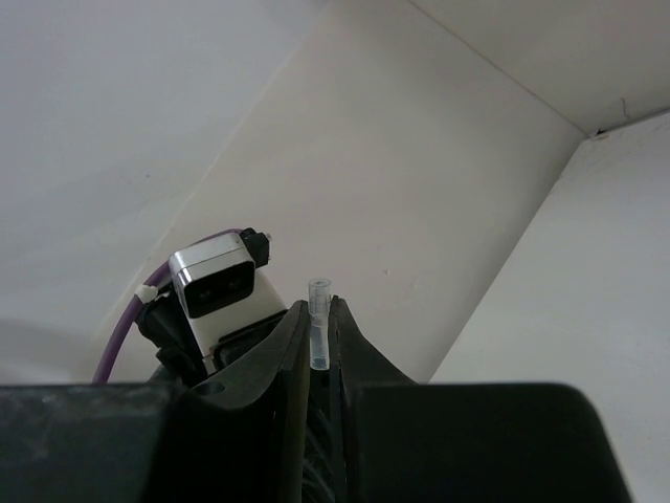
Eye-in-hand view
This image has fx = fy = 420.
Question: What is the depth value of pixel 427,103? No need to be exact.
Answer: ~79 cm.

Question: which one closer to camera, pixel 622,296 or pixel 446,461?
Answer: Pixel 446,461.

Question: Let me know the depth of pixel 21,91. No need to be exact.
Answer: ~71 cm.

